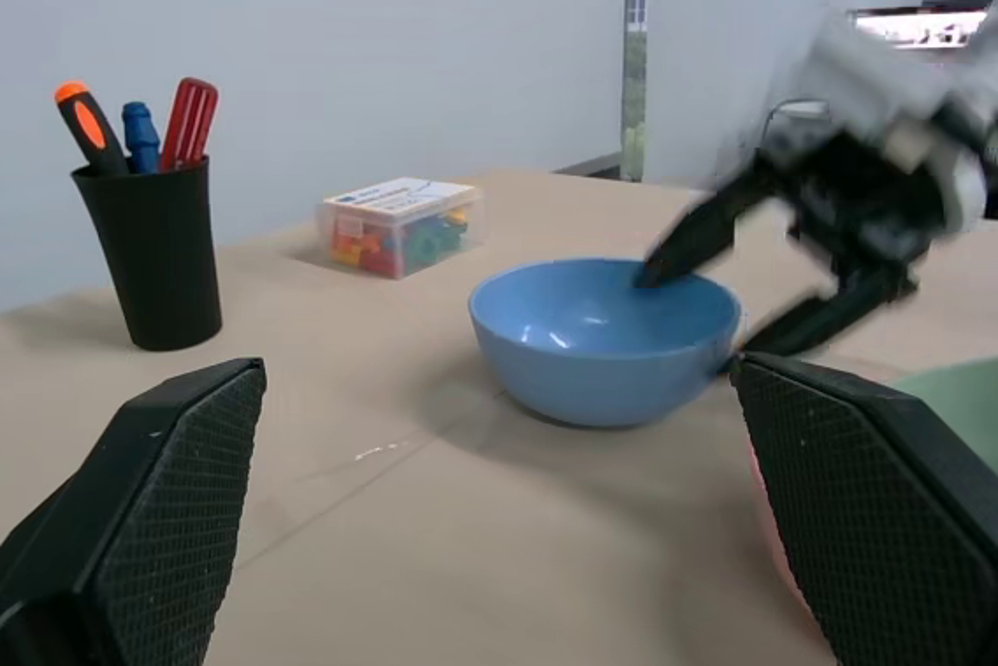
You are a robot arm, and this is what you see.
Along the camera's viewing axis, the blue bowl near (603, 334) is 40.7 cm out.
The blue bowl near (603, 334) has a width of 12.0 cm.
